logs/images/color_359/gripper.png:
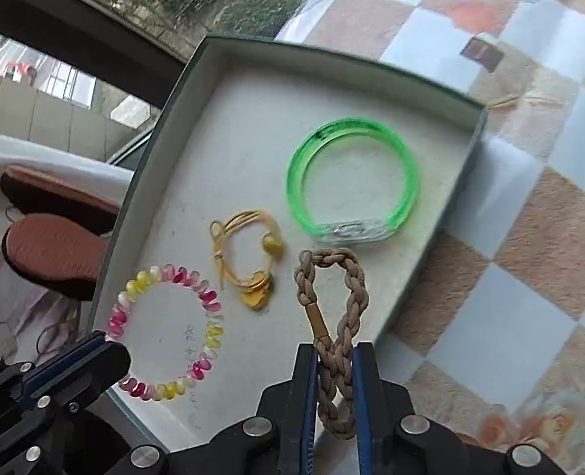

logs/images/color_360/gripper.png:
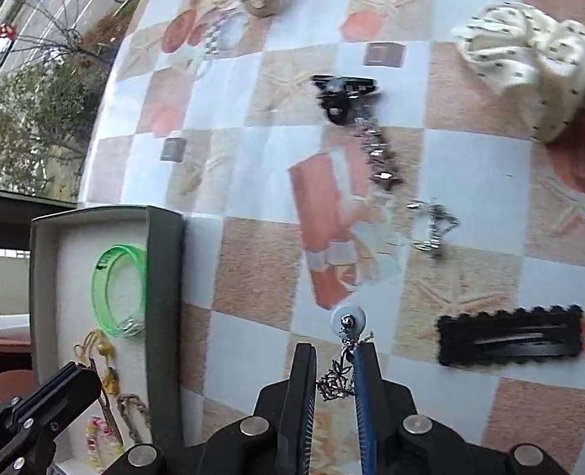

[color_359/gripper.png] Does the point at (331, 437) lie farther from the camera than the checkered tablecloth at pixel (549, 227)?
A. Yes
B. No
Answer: A. Yes
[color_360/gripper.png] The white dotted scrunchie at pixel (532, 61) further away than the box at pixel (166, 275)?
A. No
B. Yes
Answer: A. No
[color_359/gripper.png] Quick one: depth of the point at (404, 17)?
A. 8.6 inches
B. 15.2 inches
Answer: A. 8.6 inches
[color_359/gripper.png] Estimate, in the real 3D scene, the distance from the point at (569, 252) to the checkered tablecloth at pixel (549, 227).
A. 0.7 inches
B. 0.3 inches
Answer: A. 0.7 inches
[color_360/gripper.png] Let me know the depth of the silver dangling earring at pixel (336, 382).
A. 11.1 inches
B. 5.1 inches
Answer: B. 5.1 inches
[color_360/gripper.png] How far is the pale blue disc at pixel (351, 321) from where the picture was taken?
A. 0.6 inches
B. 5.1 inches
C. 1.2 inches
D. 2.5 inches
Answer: B. 5.1 inches
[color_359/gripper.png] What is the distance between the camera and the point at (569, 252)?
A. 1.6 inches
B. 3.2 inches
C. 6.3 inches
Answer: C. 6.3 inches
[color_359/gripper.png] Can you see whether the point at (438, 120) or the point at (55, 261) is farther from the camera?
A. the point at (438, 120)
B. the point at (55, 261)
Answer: B. the point at (55, 261)
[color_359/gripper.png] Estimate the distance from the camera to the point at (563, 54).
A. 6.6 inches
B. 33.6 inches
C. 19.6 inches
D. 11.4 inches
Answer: A. 6.6 inches
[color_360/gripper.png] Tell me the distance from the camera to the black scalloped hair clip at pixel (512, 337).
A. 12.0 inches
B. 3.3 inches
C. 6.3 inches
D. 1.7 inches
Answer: C. 6.3 inches
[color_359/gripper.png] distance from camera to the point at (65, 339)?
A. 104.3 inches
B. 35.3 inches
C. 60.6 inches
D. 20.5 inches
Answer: D. 20.5 inches
